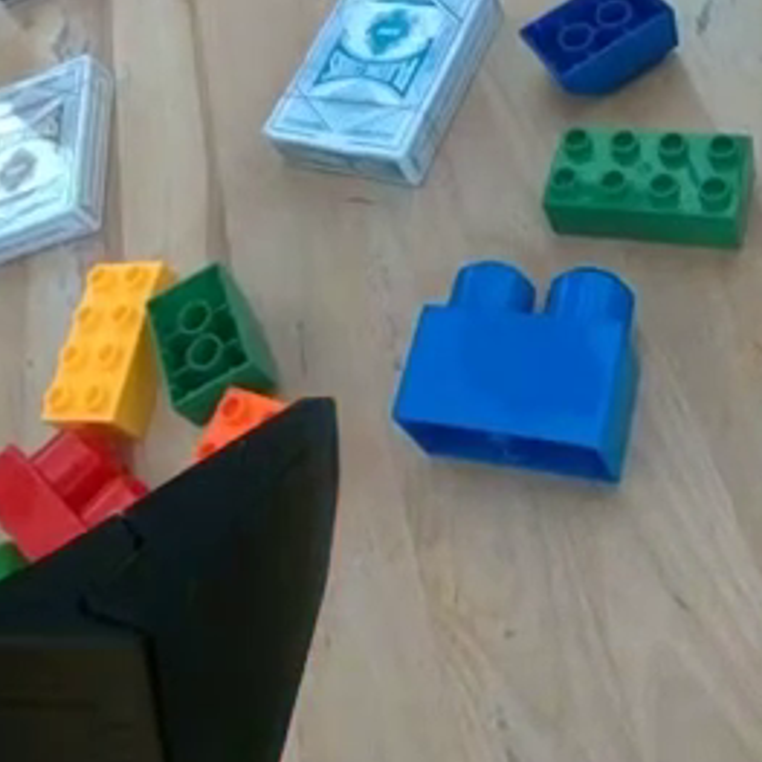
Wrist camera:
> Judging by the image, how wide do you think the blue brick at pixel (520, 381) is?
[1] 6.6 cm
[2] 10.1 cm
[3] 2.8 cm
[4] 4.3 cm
1
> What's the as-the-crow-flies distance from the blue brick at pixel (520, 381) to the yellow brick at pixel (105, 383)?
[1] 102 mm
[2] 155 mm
2
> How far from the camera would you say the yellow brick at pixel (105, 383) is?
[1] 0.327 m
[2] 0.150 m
1
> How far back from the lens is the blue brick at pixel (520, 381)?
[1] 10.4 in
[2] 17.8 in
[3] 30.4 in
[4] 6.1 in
1
